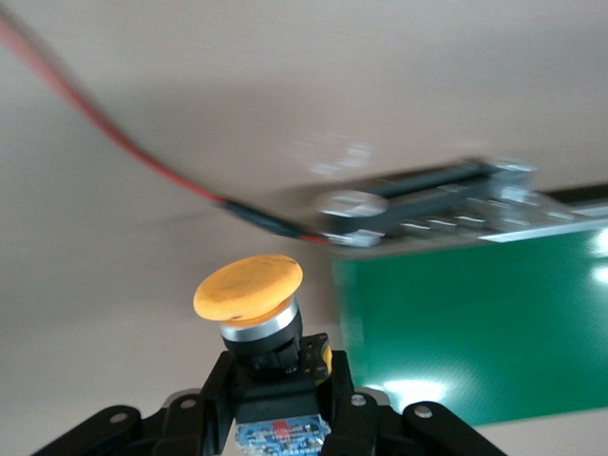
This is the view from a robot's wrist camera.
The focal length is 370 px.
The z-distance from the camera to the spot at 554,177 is 25.2 centimeters.
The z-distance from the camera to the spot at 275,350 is 12.4 centimeters.
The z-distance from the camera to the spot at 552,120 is 23.4 centimeters.
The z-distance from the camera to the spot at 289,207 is 24.6 centimeters.
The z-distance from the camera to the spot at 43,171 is 22.2 centimeters.
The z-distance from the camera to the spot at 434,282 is 19.9 centimeters.
